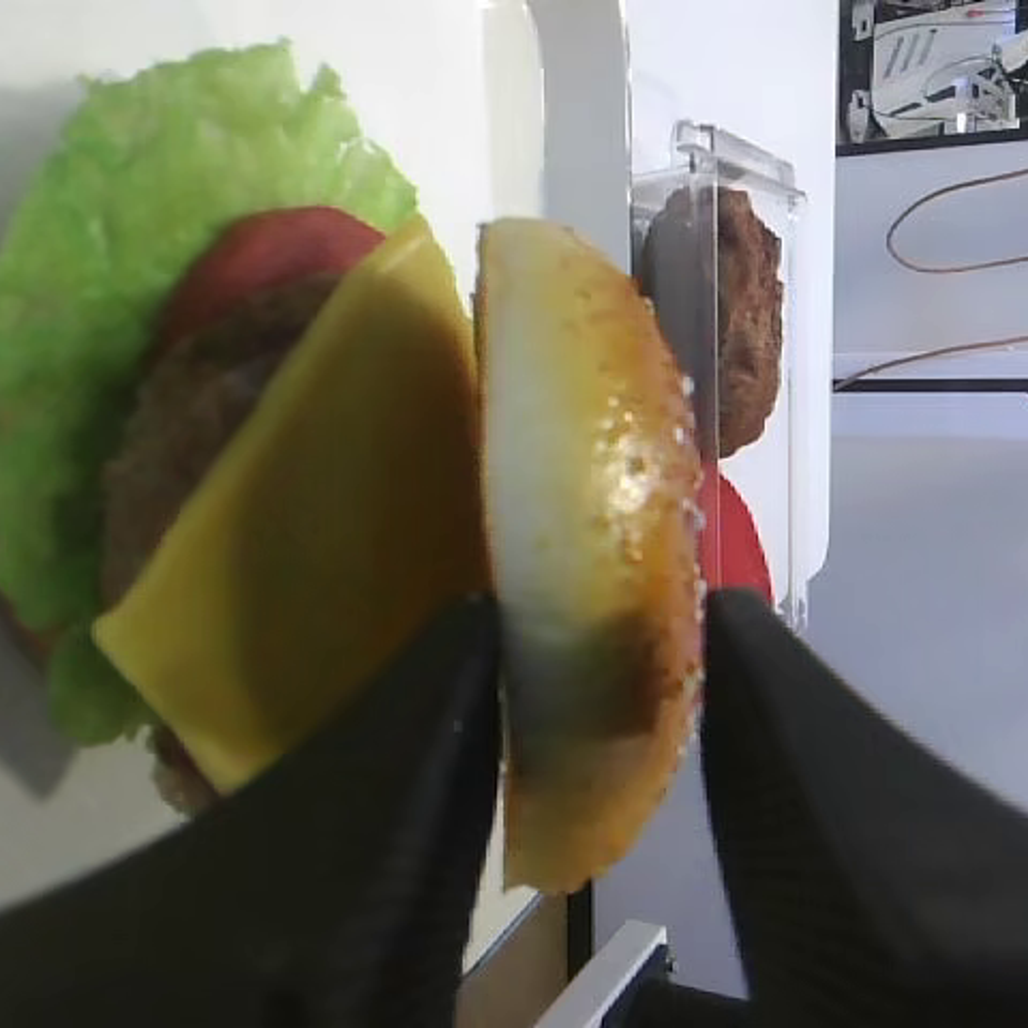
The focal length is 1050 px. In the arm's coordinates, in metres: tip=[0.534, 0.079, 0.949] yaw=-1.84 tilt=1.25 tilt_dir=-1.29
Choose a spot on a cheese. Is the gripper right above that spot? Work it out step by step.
Cheese: pixel (315, 517)
Going straight down, the gripper lands at: (138, 698)
Offset right in the picture ≈ -0.004 m
Offset up in the picture ≈ 0.023 m
Picture right, in the arm's axes = (cos(yaw), sin(yaw)) = (cos(-1.84), sin(-1.84)) = (-0.266, -0.964)
Picture up, in the arm's axes = (-sin(yaw), cos(yaw)) = (0.964, -0.266)
Move = offset right × picture right + offset up × picture up = -0.004 × (-0.266, -0.964) + 0.023 × (0.964, -0.266) = (0.023, -0.002) m
Goal = tip + move = (0.534, 0.079) + (0.023, -0.002) = (0.557, 0.077) m
Length of the move = √(0.023² + (-0.002)²) = 0.023 m
Lined up (within 0.02 m)? 0.023 ≥ 0.02, so no
